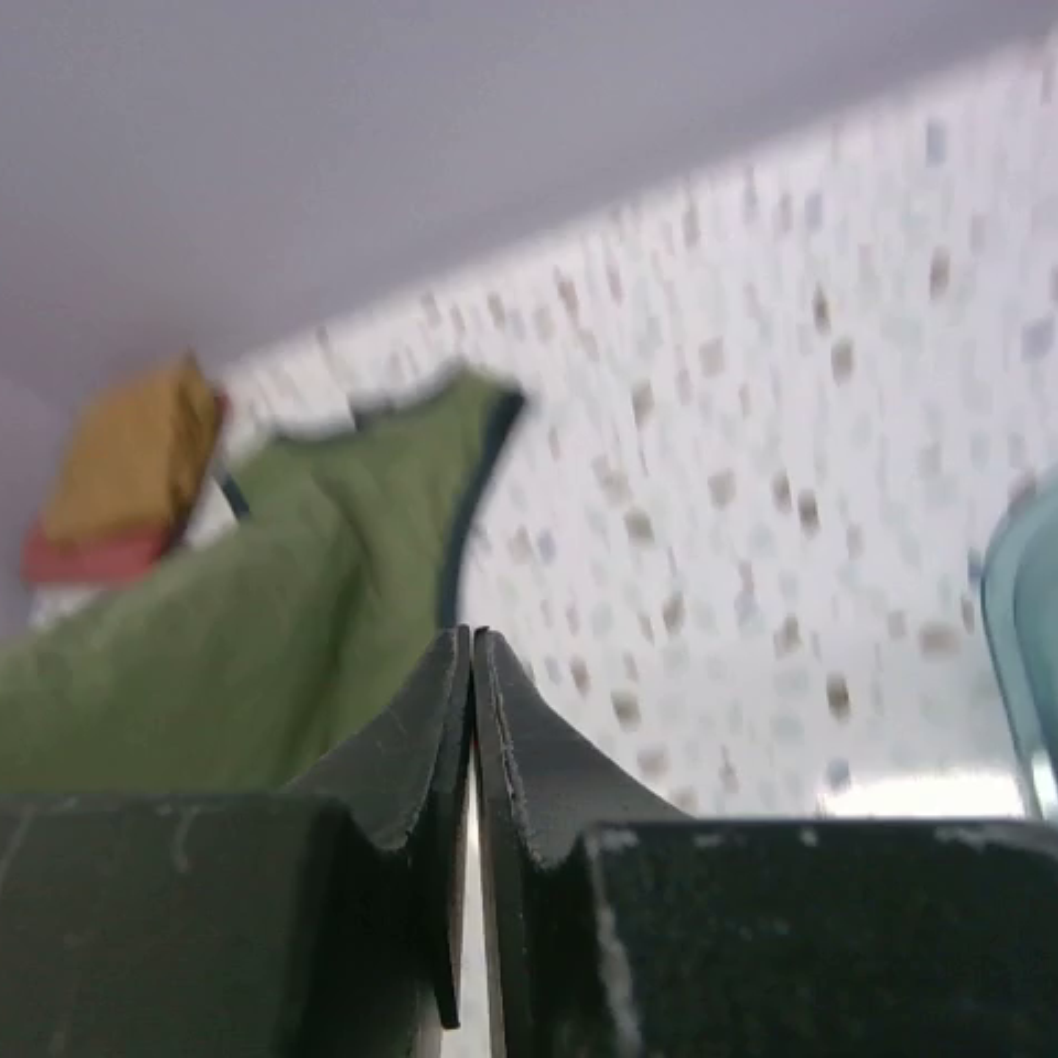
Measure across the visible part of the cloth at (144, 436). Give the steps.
Physical size ~ 18.9 cm
Edge pixels: (105, 536), (174, 362)
Apparent size = sqrt((174 - 105)**2 + (536 - 362)**2) = 187 px
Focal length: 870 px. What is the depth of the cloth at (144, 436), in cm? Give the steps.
Depth = focal length * physical size / apparent size = 870 * 18.9 / 187 = 87.9 cm
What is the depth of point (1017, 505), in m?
0.481
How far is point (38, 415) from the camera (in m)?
1.049
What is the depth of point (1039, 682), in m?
0.414
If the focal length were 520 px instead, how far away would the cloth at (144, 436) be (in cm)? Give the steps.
Depth = focal length * physical size / apparent size = 520 * 18.9 / 187 = 52.6 cm
